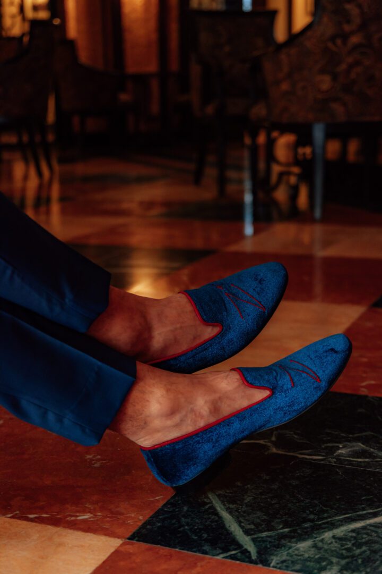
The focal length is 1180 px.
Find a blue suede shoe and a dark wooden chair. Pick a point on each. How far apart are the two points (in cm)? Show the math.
Blue suede shoe: at (259, 415), depth ≈ 161.8 cm
Dark wooden chair: at (224, 76), depth ≈ 453.4 cm
Offset across the image ≈ 98.7 cm
Depth offset = 453.4 - 161.8 = 291.6 cm
Total distance = √(offset across the image² + depth offset²) = √(98.7² + 291.6²) = 307.9 cm
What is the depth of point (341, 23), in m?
3.529
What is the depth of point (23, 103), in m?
5.204
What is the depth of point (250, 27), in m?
4.927
